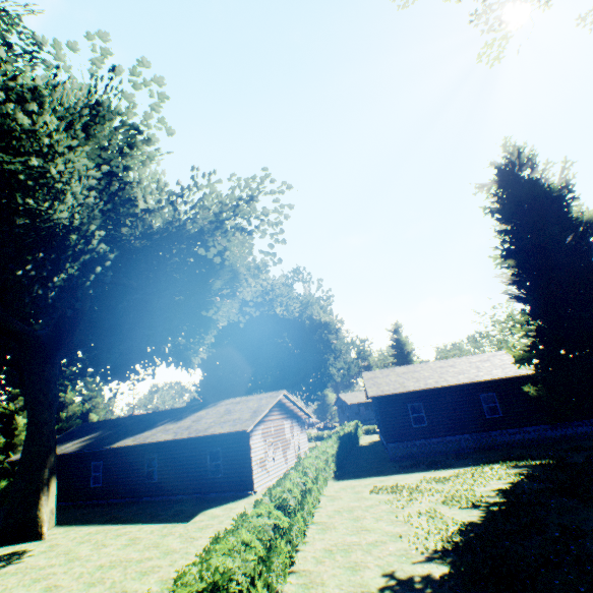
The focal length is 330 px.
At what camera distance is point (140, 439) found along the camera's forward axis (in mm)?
21255

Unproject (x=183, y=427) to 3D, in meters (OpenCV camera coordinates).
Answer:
(-7.66, 8.85, 21.62)

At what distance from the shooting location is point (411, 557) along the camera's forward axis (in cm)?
896

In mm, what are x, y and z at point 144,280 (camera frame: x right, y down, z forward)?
(-9262, -970, 19447)

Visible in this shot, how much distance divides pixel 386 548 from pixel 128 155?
20.0 m

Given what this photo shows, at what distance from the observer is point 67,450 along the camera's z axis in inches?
911

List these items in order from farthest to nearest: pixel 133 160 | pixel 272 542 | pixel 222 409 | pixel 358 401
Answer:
pixel 358 401
pixel 222 409
pixel 133 160
pixel 272 542

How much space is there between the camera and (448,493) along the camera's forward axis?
1412 centimetres

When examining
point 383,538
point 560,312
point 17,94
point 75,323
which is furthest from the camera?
point 560,312

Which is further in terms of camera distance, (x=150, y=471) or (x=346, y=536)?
(x=150, y=471)

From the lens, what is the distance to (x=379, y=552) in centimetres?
949

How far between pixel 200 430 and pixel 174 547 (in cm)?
834

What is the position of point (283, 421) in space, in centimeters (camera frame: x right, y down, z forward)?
(-108, 950, 2461)

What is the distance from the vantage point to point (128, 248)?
18.2 metres

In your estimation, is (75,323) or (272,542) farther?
(75,323)

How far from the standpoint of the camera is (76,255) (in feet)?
41.9

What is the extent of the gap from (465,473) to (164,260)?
19.3 m

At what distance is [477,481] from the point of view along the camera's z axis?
607 inches

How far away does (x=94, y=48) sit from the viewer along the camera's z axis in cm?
1729

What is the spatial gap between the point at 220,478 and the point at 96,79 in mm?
22424

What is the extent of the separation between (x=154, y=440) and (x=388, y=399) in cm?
1657

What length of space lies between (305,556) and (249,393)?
35670 millimetres

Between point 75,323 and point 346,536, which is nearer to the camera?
point 346,536
